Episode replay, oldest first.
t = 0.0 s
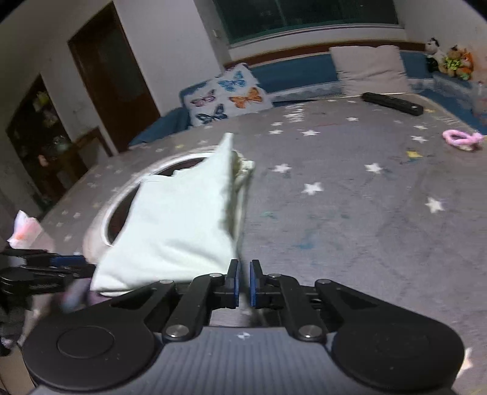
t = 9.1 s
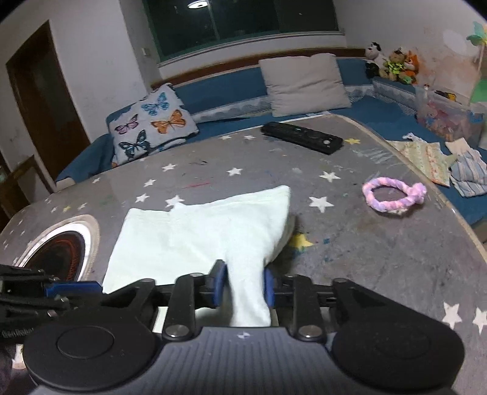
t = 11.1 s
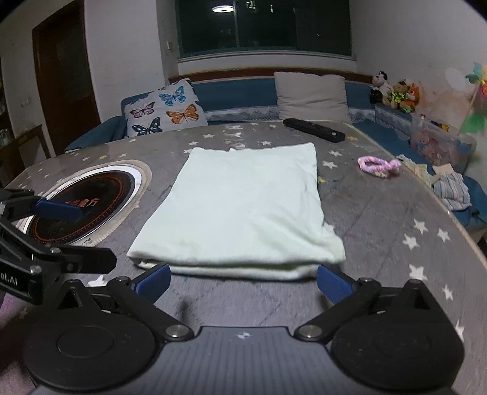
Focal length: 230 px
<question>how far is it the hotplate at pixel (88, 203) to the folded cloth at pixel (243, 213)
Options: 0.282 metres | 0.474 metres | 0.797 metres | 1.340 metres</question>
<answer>0.282 metres</answer>
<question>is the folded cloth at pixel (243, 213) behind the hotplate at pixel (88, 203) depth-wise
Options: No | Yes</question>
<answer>No</answer>
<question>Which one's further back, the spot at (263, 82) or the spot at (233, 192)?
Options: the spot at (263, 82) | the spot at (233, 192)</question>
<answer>the spot at (263, 82)</answer>
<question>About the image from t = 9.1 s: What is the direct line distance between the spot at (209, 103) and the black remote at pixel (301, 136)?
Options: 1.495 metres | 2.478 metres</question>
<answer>1.495 metres</answer>
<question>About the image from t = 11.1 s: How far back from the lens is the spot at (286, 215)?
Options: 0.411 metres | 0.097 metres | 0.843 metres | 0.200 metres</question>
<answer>0.200 metres</answer>
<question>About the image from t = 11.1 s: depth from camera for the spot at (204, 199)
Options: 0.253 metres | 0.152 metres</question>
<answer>0.253 metres</answer>
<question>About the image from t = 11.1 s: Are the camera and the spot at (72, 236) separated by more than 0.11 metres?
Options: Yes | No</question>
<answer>Yes</answer>
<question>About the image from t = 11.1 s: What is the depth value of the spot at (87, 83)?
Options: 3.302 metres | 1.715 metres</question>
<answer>1.715 metres</answer>
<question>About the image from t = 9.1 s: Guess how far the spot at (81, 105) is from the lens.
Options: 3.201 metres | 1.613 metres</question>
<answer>1.613 metres</answer>
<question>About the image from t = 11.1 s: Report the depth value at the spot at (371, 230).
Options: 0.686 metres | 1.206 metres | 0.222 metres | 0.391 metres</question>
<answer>0.222 metres</answer>
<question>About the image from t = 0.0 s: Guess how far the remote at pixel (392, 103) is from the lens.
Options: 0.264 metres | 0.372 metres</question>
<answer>0.372 metres</answer>
